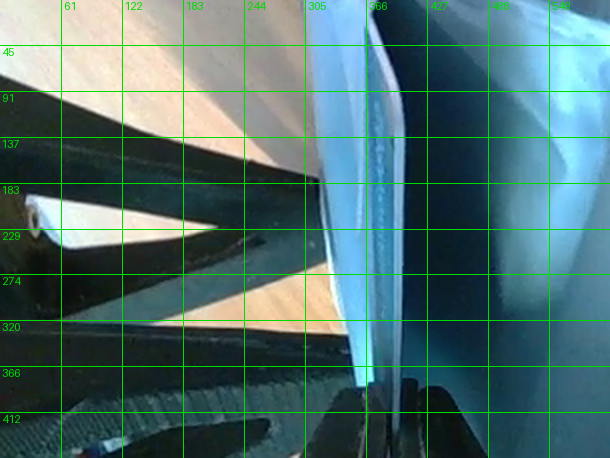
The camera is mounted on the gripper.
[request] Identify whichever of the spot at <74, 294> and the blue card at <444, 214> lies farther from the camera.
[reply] spot at <74, 294>
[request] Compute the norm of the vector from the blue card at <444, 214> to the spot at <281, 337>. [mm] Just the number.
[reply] 34
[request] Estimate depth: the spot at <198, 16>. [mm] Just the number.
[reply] 160
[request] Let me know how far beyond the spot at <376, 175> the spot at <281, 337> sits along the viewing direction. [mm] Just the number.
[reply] 25
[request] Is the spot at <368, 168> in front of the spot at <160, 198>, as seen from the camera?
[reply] Yes
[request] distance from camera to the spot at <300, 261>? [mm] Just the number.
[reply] 147
